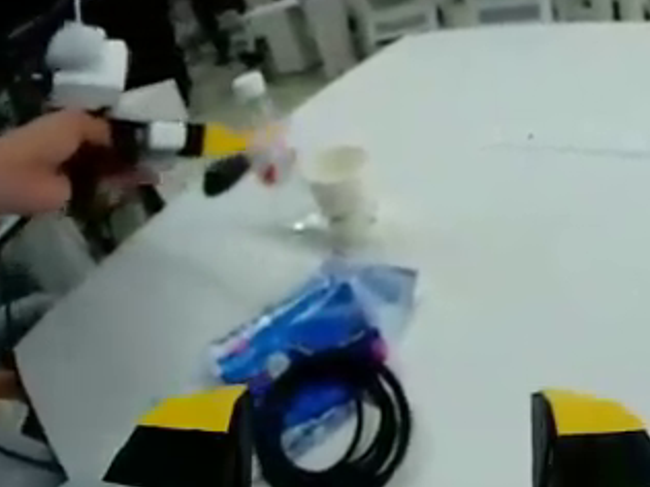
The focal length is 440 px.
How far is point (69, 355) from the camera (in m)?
0.391
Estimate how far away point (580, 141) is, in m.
0.478
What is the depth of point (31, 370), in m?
0.379
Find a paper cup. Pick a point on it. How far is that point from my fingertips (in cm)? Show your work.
Where the fingertips would meet: pixel (418, 368), depth ≈ 12.8 cm
Paper cup: pixel (335, 172), depth ≈ 41.4 cm
Ahead = object depth - fingertip depth = 41.4 - 12.8 = 28.6 cm
Right of the fingertips ≈ -5.6 cm
Down from the fingertips ≈ -7.2 cm
Distance = √(ahead² + right² + down²) = √(28.6² + (-5.6)² + (-7.2)²) = 30.0 cm
